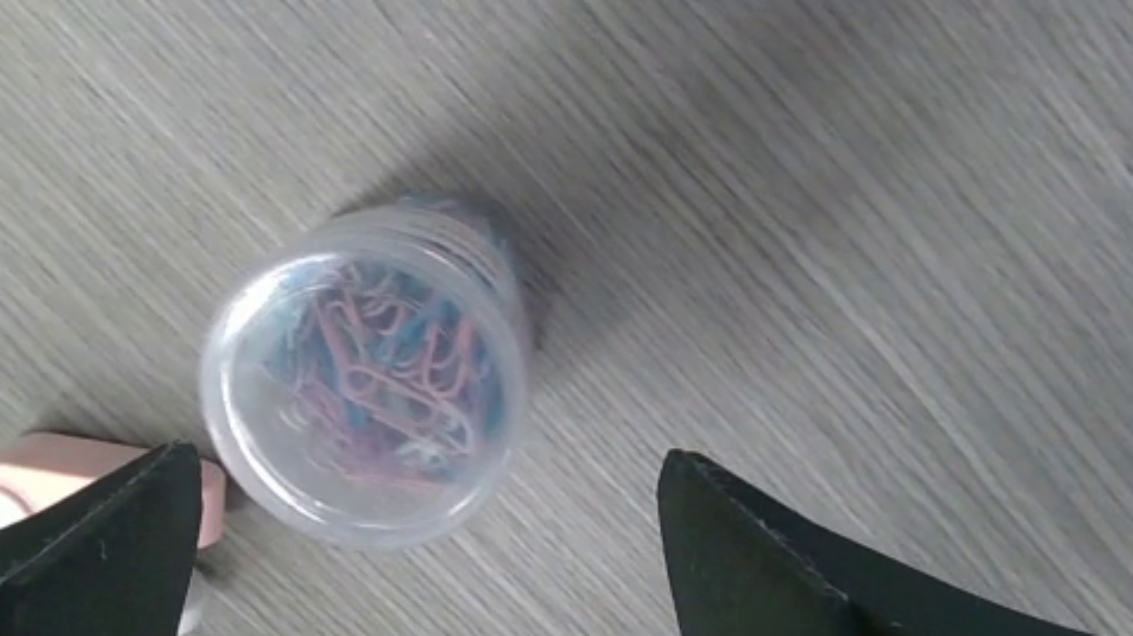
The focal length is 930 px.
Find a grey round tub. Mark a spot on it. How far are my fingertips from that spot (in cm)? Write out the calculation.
Where the fingertips would meet: at (425, 474), depth ≈ 14.9 cm
Grey round tub: at (364, 376), depth ≈ 17.5 cm
Forward = object depth - fingertip depth = 17.5 - 14.9 = 2.6 cm
Right of the fingertips ≈ -1.2 cm
Down from the fingertips ≈ -1.5 cm
Straight-line distance = √(forward² + right² + down²) = √(2.6² + (-1.2)² + (-1.5)²) = 3.2 cm
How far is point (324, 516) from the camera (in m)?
0.176
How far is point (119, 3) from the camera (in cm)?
20.1
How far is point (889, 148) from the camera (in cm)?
18.6
